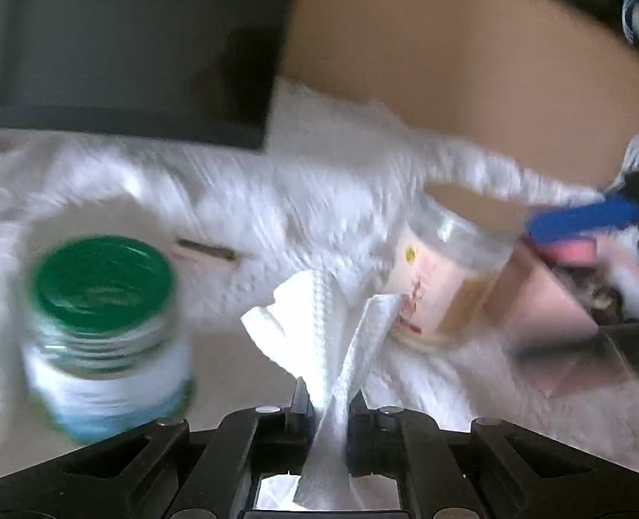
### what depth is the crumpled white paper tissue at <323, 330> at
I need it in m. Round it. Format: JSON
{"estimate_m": 0.13}

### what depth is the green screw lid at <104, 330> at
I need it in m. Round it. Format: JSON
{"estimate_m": 0.15}

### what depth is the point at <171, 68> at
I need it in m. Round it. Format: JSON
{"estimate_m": 0.26}

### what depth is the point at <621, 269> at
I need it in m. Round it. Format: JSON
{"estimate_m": 0.40}

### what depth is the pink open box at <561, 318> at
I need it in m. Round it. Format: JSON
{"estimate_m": 0.30}

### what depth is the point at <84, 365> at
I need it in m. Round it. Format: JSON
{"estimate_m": 0.15}

